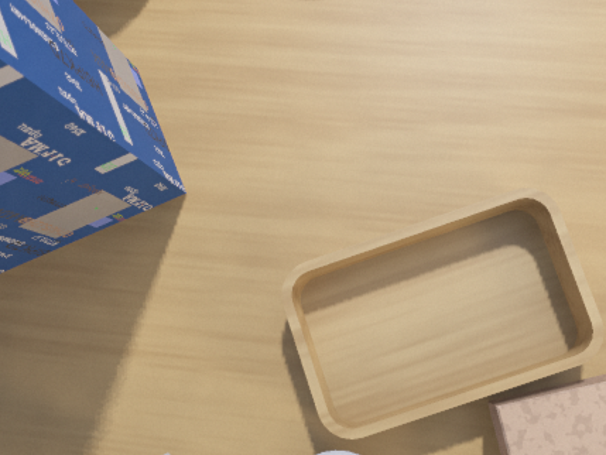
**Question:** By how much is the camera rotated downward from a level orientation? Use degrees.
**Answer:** 76

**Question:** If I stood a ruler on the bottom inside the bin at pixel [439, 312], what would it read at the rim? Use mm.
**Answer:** 21

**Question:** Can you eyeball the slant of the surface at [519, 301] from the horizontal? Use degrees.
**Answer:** 0

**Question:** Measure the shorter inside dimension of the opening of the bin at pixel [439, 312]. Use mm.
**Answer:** 61

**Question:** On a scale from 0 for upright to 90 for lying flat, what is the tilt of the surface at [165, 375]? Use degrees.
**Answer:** 90

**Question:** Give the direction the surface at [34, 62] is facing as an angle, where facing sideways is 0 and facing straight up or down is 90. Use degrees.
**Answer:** 0

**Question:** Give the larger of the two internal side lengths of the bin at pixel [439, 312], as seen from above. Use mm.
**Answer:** 101

